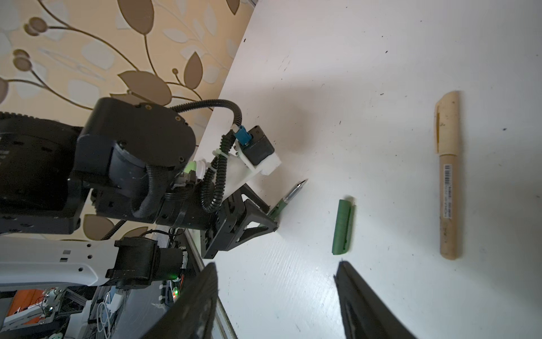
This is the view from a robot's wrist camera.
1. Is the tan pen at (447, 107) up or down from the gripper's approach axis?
up
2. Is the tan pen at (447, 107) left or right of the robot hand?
right
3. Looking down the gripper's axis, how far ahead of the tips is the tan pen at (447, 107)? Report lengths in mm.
116
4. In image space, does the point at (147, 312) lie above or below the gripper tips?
below
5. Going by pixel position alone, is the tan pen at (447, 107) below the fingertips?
no
